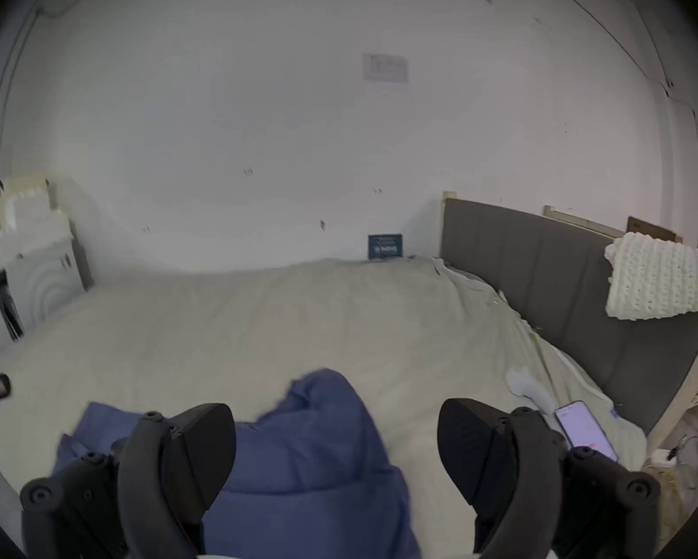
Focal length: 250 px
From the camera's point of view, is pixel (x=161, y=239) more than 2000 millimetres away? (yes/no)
no

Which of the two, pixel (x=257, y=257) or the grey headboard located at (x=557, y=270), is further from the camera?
pixel (x=257, y=257)

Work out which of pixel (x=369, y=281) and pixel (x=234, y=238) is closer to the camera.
pixel (x=369, y=281)

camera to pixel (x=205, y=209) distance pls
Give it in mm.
1074

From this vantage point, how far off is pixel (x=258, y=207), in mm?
1110

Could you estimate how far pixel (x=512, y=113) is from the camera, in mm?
1038

